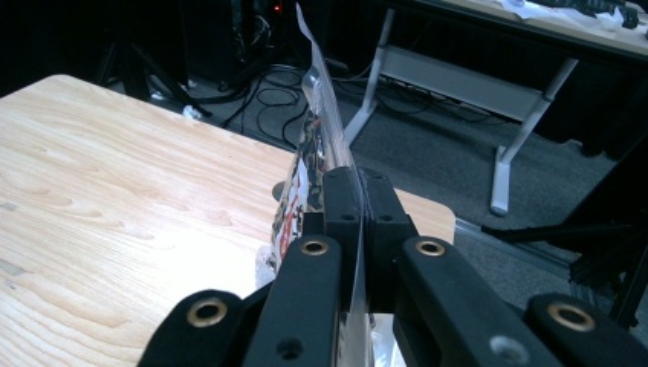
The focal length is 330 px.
How far is pixel x=25, y=256 from me, looking through this camera, in m? Leave out the unit. 0.4
camera to pixel x=116, y=158 distance pls
In m, please. Leave out the unit. 0.5
Identify whichever of pixel x=509, y=179 and pixel x=557, y=141 lies farther from the camera. pixel x=557, y=141
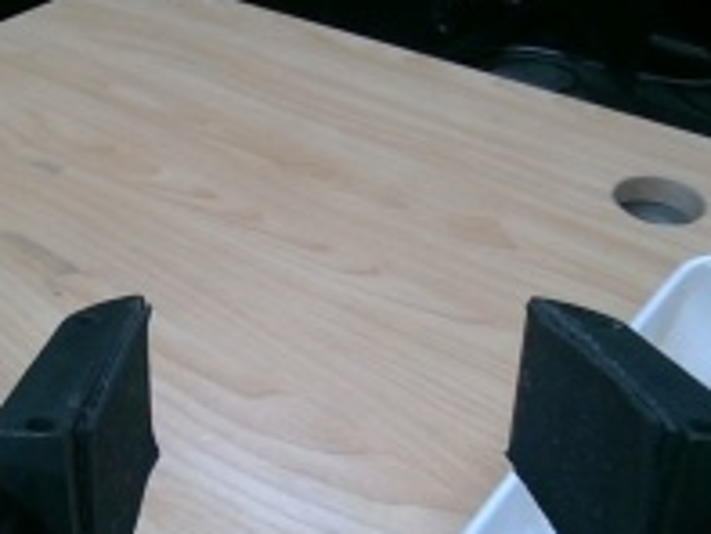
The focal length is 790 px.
How far is pixel x=337, y=377 from me, looking through this camera, in m? Leave out the unit. 0.4
camera to pixel x=164, y=279 distance pls
In m, please. Leave out the unit. 0.4
Identify whichever of pixel x=669, y=81 and pixel x=525, y=239 lies farther from the camera. pixel x=669, y=81
